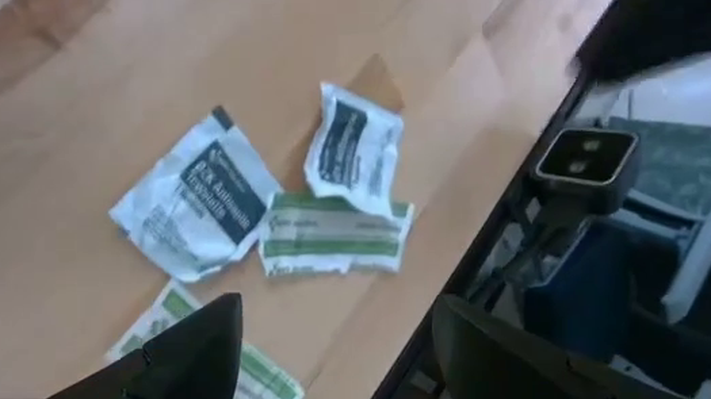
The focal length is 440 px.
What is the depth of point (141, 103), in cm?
14.0
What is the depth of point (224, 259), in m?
0.165
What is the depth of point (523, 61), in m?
0.261
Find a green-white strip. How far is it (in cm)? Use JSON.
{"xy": [276, 248], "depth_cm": 18.0}
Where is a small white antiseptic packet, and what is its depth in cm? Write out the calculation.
Location: (322, 237)
Edge pixels: (336, 198), (336, 271)
Size in the image = 271 − 198 = 73 px
True size ≈ 3.4 cm
Distance from the camera = focal length × true size ÷ size in the image = 440 × 3.4 ÷ 73 = 20.5 cm
